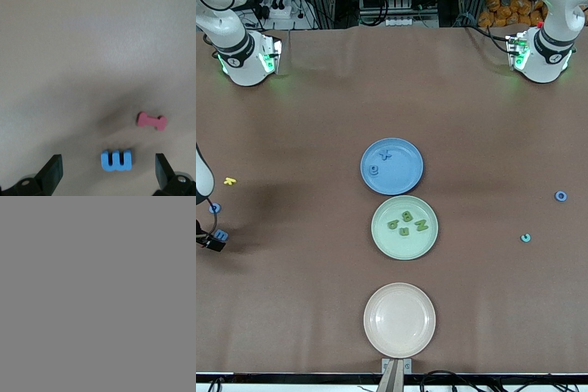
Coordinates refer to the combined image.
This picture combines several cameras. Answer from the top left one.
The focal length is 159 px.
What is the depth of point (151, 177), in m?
0.203
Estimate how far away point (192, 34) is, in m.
0.173
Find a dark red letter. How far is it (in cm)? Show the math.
Position in the image: (151, 121)
Opposite edges: (137, 118), (165, 124)
Apparent span = √((165 − 137)² + (124 − 118)²) = 29 px
Physical span ≈ 3.3 cm
Depth = focal length × physical span / apparent span = 159 × 3.3 / 29 = 18.1 cm
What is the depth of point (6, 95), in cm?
18.2
